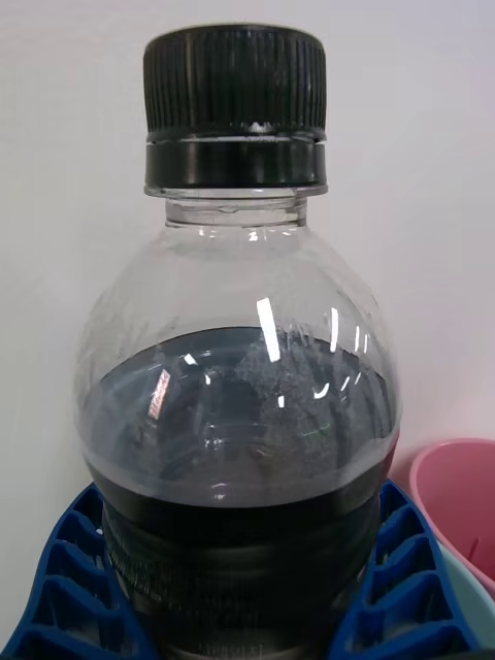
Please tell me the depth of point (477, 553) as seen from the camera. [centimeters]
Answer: 35
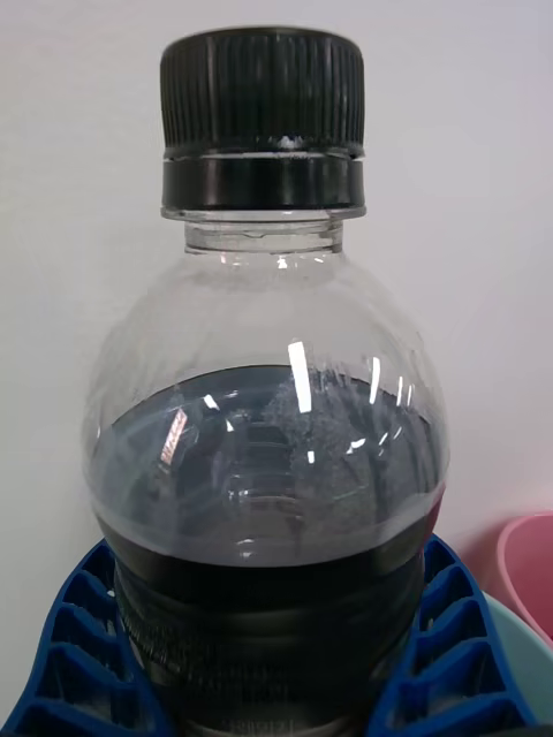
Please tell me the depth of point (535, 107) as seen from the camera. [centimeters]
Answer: 23
